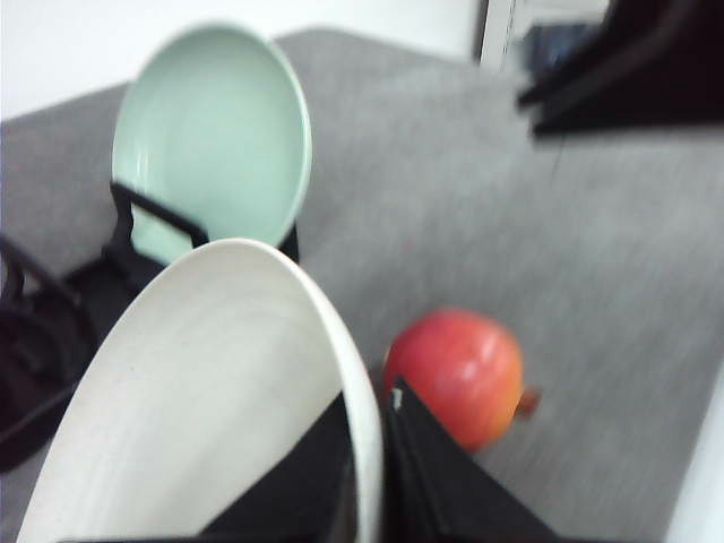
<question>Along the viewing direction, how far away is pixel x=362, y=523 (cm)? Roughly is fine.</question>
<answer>It's 8 cm away.</answer>
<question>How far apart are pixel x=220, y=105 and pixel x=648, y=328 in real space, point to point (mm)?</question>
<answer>Best guess: 374 mm.</answer>
